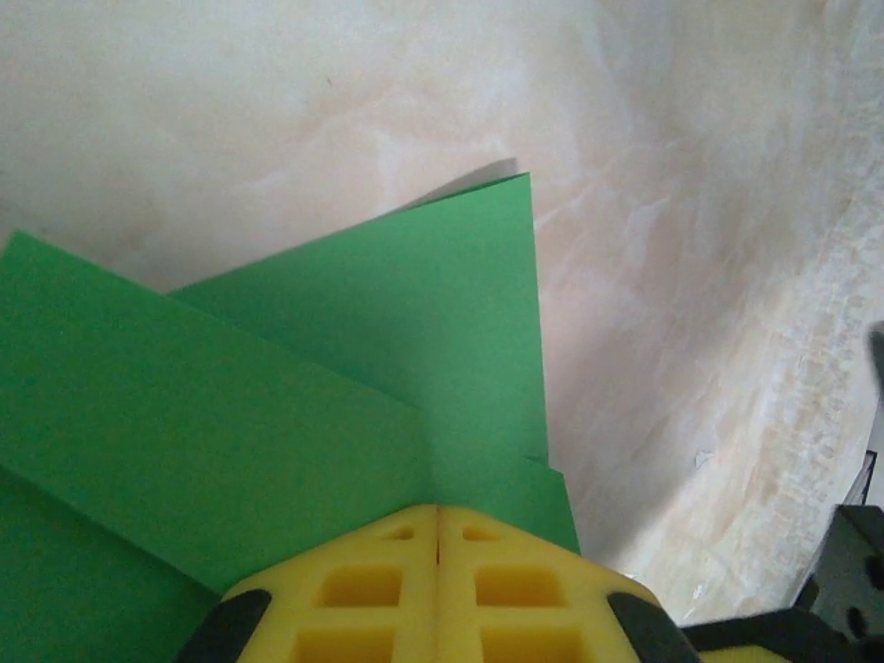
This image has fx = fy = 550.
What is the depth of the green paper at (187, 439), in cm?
6.1
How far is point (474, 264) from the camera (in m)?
0.087
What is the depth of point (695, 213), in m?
0.143
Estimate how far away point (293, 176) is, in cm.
6.4
